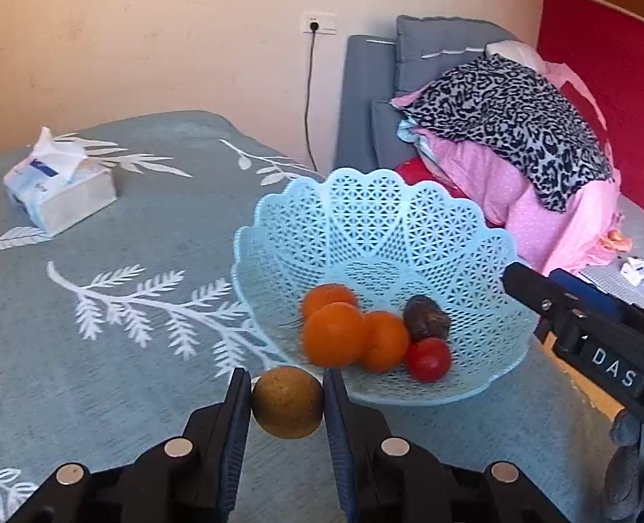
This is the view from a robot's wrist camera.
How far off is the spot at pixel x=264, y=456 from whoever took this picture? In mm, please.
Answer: 180 mm, roughly.
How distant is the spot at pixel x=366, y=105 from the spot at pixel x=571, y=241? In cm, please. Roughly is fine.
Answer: The distance is about 98 cm.
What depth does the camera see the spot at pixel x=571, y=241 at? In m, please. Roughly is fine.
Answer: 0.99 m or so.
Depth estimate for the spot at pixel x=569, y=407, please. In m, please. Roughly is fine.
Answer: I'd estimate 0.21 m.
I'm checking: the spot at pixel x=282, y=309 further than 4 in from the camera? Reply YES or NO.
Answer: YES.
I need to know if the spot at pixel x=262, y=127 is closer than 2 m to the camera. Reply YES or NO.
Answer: YES.
